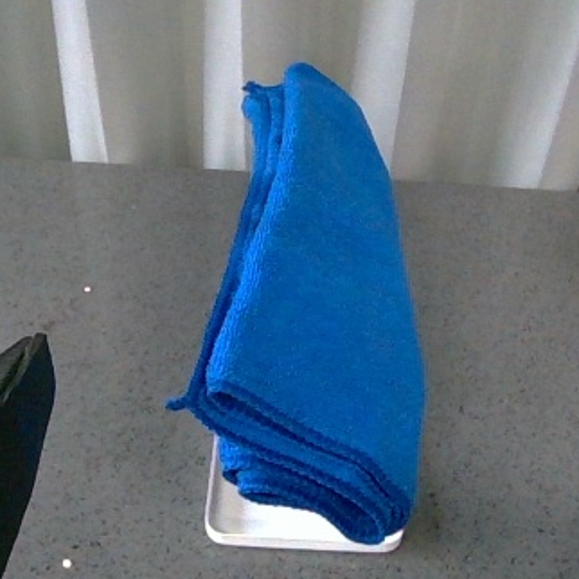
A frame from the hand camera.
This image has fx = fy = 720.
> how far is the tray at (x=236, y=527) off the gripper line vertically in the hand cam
Down 10.5 in.
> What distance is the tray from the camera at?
~15.1 in.
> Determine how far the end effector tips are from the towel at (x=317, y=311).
~8.7 in.
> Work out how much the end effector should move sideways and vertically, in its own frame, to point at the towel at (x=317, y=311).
Right 0.5 in, down 5.0 in.
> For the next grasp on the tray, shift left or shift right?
Left.
